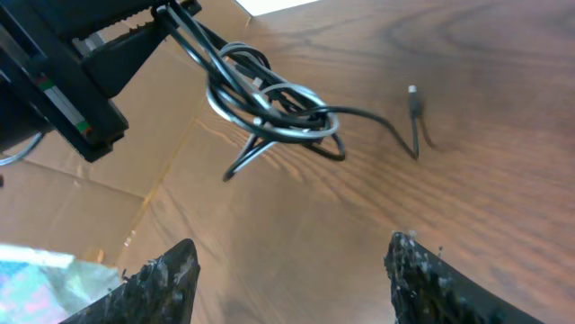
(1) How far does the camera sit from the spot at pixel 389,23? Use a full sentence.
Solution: From the viewpoint of this photo, the spot at pixel 389,23 is 43.0 cm away.
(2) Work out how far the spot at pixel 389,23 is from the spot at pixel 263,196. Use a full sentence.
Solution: As the crow flies, the spot at pixel 389,23 to the spot at pixel 263,196 is 32.6 cm.
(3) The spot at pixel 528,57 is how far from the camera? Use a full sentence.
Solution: The distance between the lens and the spot at pixel 528,57 is 27.7 cm.
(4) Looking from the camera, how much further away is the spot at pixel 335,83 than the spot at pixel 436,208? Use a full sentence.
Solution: With the spot at pixel 436,208 set to zero depth, the spot at pixel 335,83 sits at 18.1 cm.
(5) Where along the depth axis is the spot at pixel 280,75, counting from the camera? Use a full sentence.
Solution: Along the camera's viewing axis, the spot at pixel 280,75 is 59.0 cm out.
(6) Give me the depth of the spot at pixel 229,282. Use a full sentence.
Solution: In camera coordinates, the spot at pixel 229,282 has a depth of 44.9 cm.
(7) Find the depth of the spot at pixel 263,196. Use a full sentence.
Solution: The spot at pixel 263,196 is at a depth of 47.4 cm.
